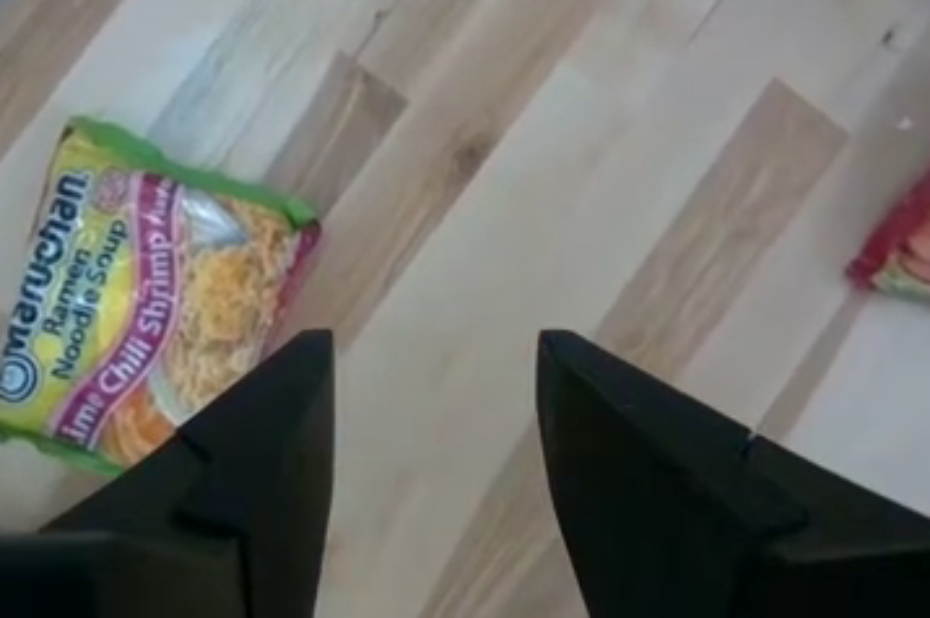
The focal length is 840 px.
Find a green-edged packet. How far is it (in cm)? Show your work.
Location: (146, 299)
Edges: (77, 461), (196, 170)
Size in the image = sqrt((196 - 77)**2 + (461 - 170)**2) = 314 px
Actual size ~ 13.2 cm
Distance = focal length * actual size / size in the image = 840 * 13.2 / 314 = 35.3 cm
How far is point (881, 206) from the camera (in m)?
0.401
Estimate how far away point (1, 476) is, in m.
0.376
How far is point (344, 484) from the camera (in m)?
0.386
